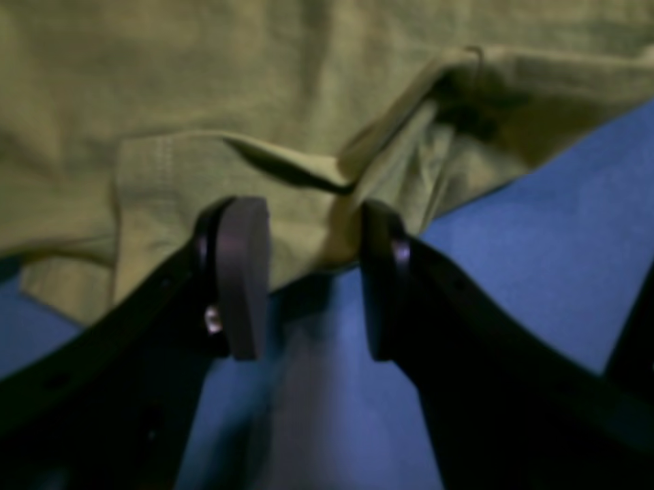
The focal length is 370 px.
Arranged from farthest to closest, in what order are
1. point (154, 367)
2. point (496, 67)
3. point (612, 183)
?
1. point (612, 183)
2. point (496, 67)
3. point (154, 367)

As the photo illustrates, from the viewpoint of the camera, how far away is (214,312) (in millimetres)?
88

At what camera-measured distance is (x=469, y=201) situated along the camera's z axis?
0.124 meters

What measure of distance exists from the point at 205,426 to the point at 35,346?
7.5 centimetres

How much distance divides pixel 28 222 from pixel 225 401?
0.100 metres

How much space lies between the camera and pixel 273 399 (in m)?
0.138

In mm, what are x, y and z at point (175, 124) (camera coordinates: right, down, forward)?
(-55, -44, 133)

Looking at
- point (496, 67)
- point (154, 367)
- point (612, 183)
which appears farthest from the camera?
point (612, 183)

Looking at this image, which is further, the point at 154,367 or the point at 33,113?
the point at 33,113

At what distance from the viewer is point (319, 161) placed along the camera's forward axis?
0.380 feet

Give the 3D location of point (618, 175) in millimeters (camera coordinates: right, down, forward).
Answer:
(93, -22, 123)

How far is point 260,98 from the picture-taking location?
0.431 feet

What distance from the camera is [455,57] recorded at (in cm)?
10.0

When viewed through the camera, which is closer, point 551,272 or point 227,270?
point 227,270

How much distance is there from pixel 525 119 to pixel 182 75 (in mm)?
114

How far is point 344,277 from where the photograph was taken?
0.436 feet

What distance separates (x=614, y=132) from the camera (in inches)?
4.82

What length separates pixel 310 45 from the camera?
12.7 centimetres

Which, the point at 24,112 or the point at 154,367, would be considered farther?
the point at 24,112

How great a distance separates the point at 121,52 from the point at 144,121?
0.025m

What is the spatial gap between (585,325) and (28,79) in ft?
0.714

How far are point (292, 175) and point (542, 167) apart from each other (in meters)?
0.082

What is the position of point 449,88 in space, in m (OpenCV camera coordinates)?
(0.034, -0.044, 0.107)
